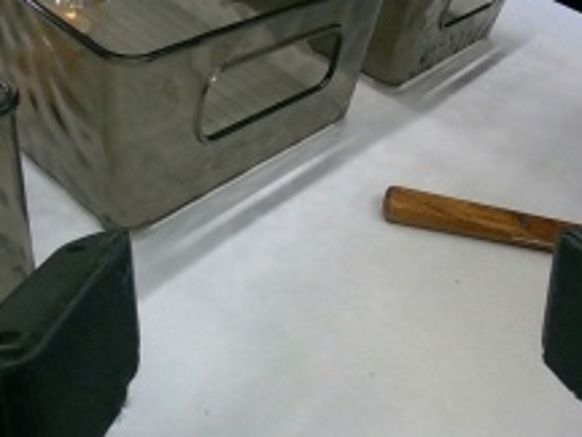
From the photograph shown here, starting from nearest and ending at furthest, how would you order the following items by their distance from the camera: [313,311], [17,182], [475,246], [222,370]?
[17,182] < [222,370] < [313,311] < [475,246]

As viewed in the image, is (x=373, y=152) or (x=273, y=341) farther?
(x=373, y=152)

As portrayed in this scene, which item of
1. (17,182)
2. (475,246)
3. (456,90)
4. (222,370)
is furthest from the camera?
(456,90)

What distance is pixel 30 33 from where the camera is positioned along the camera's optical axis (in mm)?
195

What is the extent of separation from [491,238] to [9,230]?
0.194 metres

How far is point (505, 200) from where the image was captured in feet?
0.950

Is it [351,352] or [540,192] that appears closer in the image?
[351,352]

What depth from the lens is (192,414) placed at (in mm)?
178

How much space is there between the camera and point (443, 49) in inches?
14.47

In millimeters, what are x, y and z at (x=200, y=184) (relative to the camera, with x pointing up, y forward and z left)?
(14, 238, 36)

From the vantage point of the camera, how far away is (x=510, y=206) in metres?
0.287

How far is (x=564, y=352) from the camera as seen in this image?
9.4 cm

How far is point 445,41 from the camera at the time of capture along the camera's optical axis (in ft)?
1.204

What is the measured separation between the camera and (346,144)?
297mm

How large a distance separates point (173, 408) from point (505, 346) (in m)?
0.126

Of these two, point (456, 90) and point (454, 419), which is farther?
point (456, 90)

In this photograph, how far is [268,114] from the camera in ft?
0.812

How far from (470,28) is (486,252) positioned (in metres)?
0.191

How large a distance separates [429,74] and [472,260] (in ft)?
0.531

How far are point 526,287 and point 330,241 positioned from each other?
86 millimetres

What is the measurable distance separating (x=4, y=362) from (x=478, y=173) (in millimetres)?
273

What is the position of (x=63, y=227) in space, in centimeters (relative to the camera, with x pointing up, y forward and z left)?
(-0.4, 22.1, 8.6)

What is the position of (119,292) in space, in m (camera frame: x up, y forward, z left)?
(-0.012, 0.091, 0.027)
